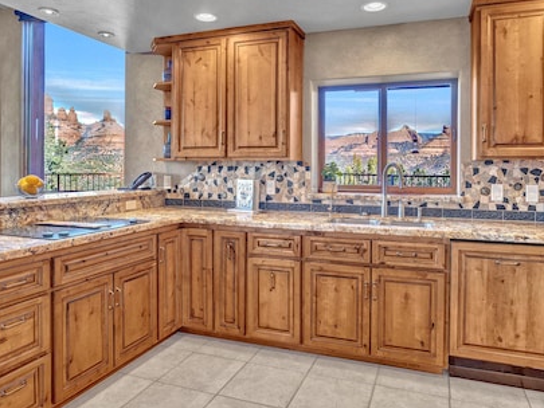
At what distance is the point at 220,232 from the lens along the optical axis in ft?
9.70

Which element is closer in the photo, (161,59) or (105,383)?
(105,383)

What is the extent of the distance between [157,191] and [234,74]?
1348 mm

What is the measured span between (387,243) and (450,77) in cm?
151

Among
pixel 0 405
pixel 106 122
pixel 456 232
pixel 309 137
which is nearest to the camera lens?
pixel 0 405

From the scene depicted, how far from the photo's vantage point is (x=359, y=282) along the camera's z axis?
2.60m

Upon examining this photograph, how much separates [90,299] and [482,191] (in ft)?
8.92

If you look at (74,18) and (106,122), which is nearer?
(74,18)

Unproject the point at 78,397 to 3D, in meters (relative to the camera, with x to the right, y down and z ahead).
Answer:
(-1.05, 1.05, 2.26)

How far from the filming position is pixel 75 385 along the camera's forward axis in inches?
86.7

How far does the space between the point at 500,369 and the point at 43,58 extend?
5.45 m

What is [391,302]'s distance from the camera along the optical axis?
2.53 metres

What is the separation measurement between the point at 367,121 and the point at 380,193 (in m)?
0.64

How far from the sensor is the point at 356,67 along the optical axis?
316 centimetres

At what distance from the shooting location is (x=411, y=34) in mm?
2967

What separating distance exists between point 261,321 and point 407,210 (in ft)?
4.57

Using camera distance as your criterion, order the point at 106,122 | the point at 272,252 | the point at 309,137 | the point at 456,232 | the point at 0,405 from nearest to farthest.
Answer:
the point at 0,405
the point at 456,232
the point at 272,252
the point at 309,137
the point at 106,122

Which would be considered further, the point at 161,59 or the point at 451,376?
the point at 161,59

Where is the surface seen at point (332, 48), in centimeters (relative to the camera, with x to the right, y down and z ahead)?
(52, -132, 323)

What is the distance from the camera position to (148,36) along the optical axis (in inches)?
137

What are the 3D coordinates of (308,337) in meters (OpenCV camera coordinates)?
(0.26, 0.91, 2.76)

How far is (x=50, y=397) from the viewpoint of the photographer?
2061 mm

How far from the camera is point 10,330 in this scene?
1.84 metres
